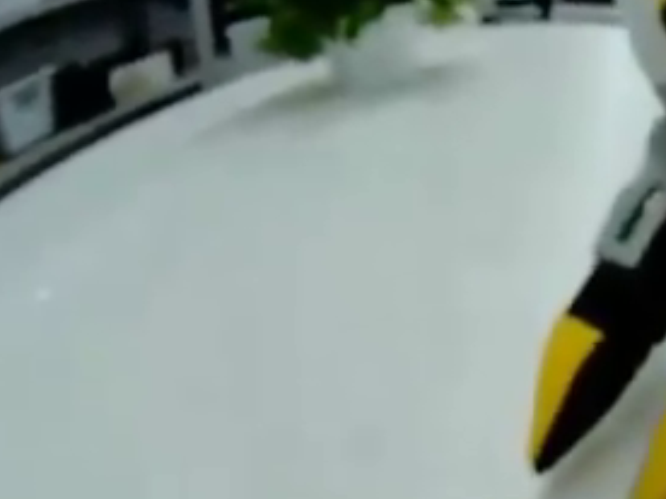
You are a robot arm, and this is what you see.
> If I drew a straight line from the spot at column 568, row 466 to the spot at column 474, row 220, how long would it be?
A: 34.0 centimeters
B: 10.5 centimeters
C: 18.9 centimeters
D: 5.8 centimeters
C
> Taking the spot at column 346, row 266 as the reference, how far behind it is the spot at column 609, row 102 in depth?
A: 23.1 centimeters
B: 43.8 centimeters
A
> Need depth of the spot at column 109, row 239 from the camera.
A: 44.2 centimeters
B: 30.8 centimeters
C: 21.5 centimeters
A
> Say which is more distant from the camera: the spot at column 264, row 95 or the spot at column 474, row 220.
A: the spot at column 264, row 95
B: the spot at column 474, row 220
A
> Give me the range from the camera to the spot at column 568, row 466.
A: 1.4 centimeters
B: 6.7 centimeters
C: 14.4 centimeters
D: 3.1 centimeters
C
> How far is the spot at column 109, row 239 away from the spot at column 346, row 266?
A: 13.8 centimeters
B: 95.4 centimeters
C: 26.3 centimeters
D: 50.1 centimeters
C
